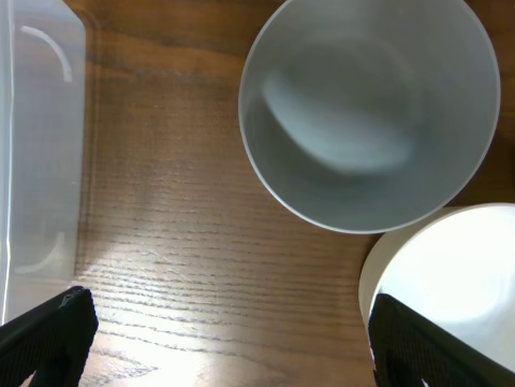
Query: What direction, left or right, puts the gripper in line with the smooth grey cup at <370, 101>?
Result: right
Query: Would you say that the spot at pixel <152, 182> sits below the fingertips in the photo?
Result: no
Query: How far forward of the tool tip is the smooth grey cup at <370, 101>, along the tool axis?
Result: ~5.4 in
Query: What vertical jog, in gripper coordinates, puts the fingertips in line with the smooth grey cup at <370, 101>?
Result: 1.4 in up
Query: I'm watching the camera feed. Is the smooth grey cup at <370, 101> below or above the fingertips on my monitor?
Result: above
